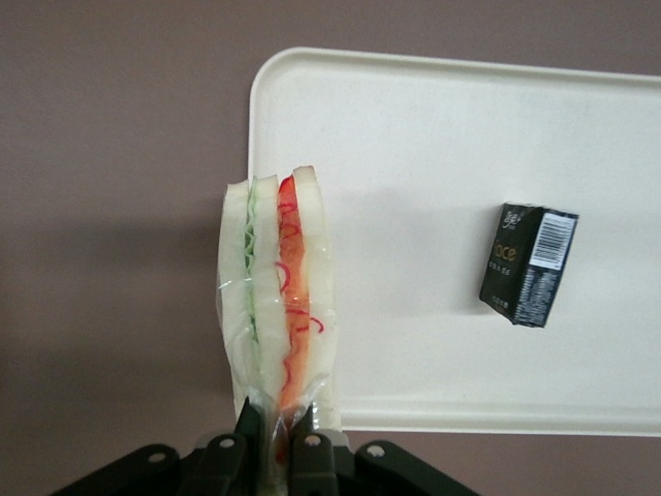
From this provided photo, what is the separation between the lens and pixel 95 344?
295mm

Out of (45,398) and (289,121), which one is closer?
(289,121)

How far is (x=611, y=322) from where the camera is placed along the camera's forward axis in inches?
12.22

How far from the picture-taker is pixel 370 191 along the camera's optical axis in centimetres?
28.4

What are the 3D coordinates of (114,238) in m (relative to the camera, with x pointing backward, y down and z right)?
(-0.283, -0.011, -0.156)

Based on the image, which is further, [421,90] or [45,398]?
[45,398]

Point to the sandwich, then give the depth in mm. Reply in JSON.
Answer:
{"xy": [279, 301], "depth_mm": 145}

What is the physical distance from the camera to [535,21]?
10.59 inches

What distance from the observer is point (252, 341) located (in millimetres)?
142

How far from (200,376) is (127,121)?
190 mm

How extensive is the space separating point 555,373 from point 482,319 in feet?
0.252

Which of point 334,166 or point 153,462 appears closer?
point 153,462

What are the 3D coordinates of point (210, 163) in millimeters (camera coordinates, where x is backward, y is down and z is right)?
(-277, -62, -85)

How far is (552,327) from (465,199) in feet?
0.403

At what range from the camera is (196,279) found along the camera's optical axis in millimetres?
290

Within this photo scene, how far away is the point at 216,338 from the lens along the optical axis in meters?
0.299

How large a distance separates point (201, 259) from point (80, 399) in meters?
0.145

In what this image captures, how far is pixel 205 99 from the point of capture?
0.884ft
